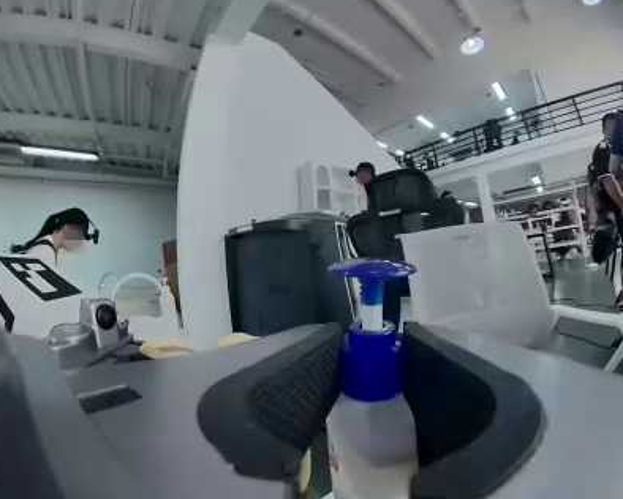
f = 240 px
the spot at pixel (562,71) observed depth: 2.43 meters.
the spot at pixel (568,60) distance from viewpoint: 2.20 meters.
distance from camera to the spot at pixel (448,57): 4.25 meters.
distance to the spot at pixel (375,76) minus distance to the spot at pixel (280,300): 4.11 meters.
the spot at pixel (343,351) z distance from camera: 0.11 meters.
depth at the spot at pixel (280,272): 1.16 meters.
estimated 3D distance, the spot at pixel (280,272) to the spot at pixel (448,57): 6.84 meters.
